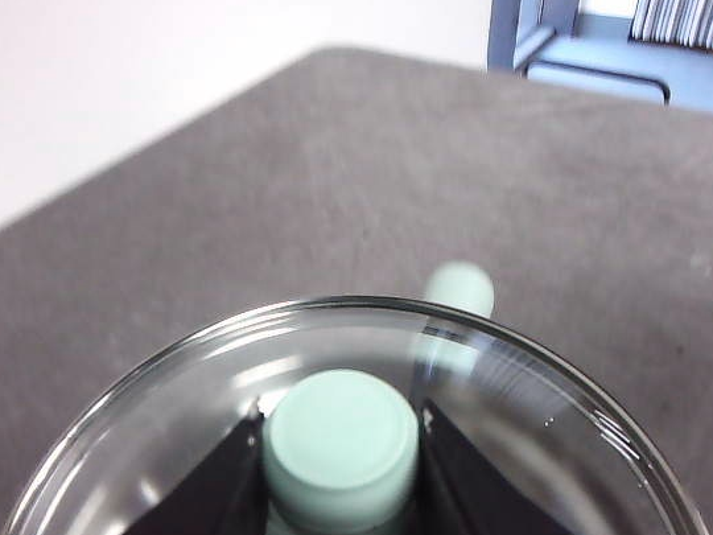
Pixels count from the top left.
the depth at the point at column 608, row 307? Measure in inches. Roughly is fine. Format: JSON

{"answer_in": 17}

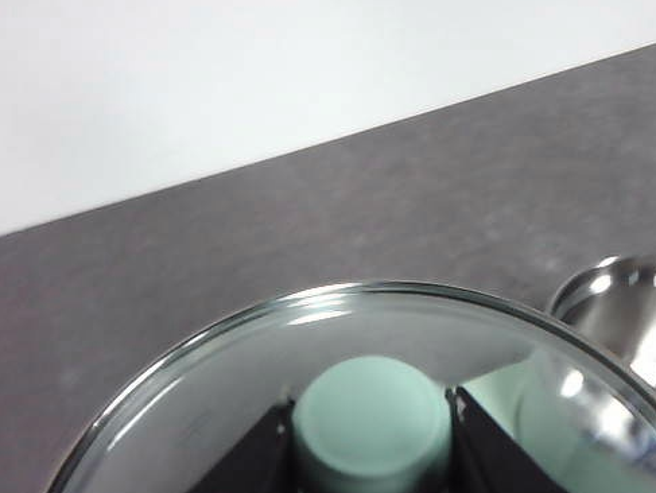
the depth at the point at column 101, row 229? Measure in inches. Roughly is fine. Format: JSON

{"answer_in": 24}

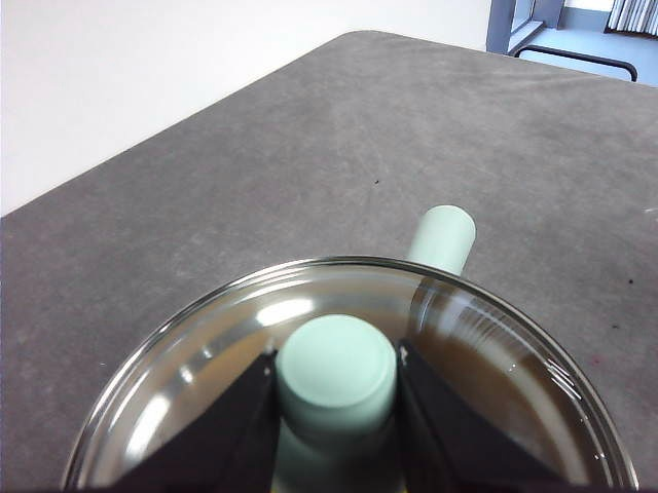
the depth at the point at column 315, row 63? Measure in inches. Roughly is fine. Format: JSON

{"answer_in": 28}

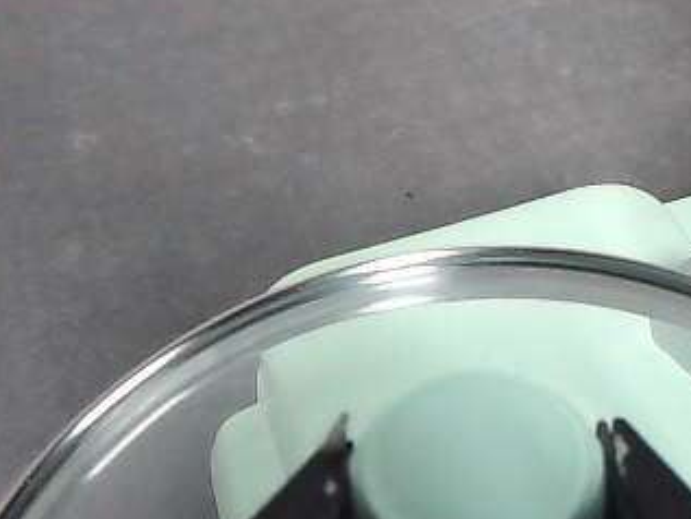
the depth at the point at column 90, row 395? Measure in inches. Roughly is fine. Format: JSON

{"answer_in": 17}

